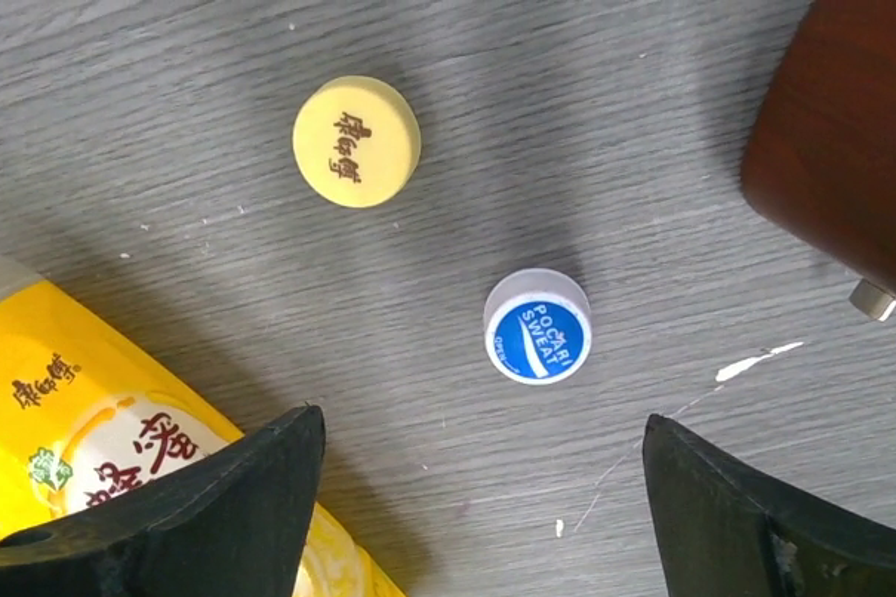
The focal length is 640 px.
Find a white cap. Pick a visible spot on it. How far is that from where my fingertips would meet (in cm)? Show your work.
Where the fingertips would meet: pixel (478, 430), depth ≈ 14.9 cm
White cap: pixel (538, 325), depth ≈ 17.2 cm
Forward = object depth - fingertip depth = 17.2 - 14.9 = 2.3 cm
Right of the fingertips ≈ 1.5 cm
Down from the fingertips ≈ -2.5 cm
Total distance = sqrt(forward^2 + right^2 + down^2) = sqrt(2.3^2 + 1.5^2 + (-2.5)^2) = 3.7 cm
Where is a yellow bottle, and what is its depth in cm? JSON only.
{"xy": [37, 414], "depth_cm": 15.3}
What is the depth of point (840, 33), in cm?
13.0
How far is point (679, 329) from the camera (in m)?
0.19
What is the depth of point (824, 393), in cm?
19.9
